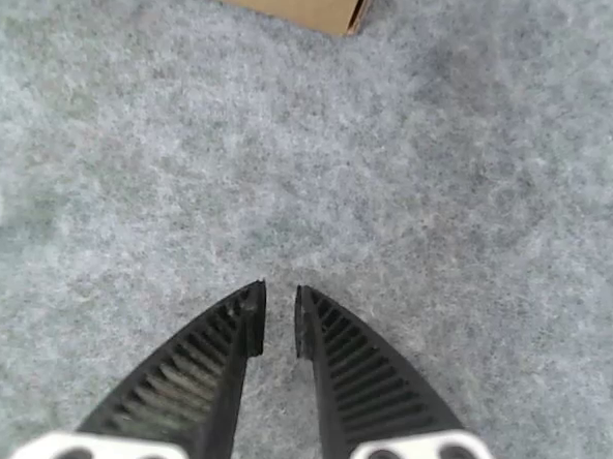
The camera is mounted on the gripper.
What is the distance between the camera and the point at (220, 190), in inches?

Approximately 5.5 inches

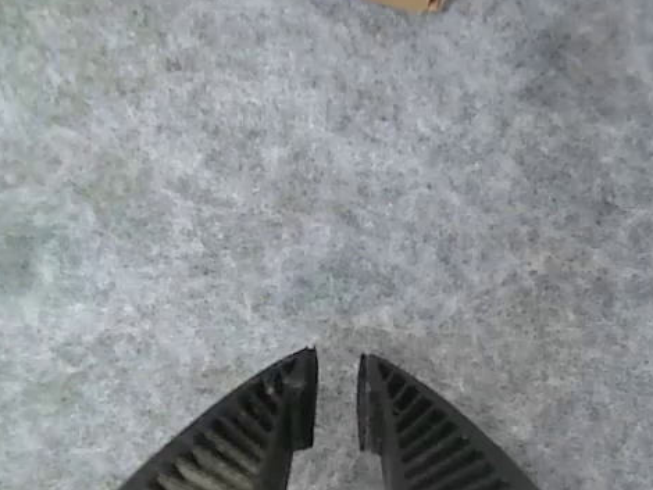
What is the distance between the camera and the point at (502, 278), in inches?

Approximately 5.5 inches

